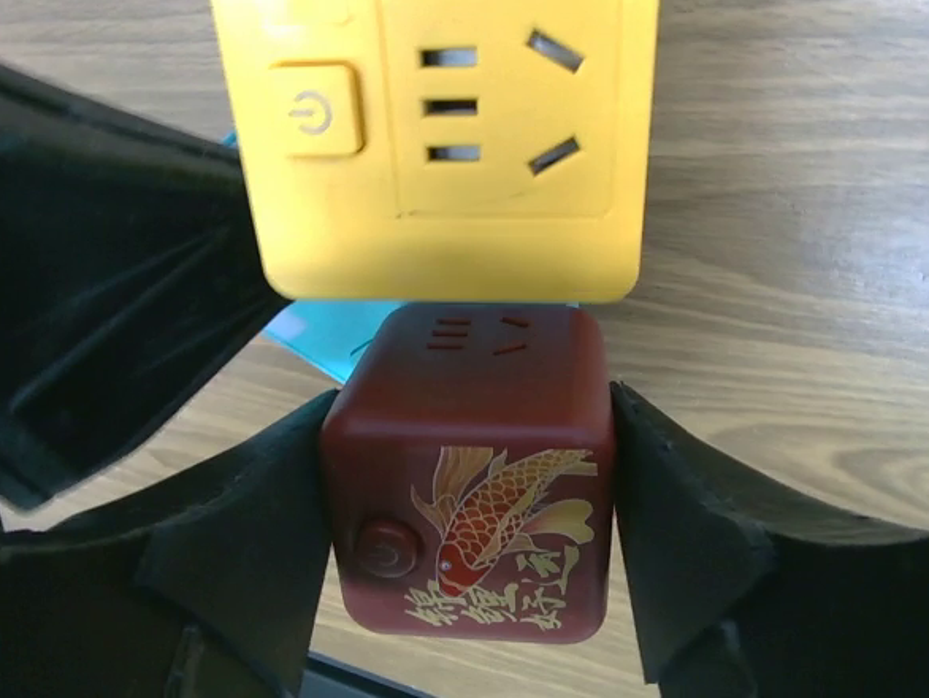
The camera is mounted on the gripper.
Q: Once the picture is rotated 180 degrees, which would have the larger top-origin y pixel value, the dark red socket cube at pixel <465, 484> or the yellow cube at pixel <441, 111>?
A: the yellow cube
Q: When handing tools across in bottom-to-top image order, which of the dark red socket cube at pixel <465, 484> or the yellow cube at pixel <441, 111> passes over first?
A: the dark red socket cube
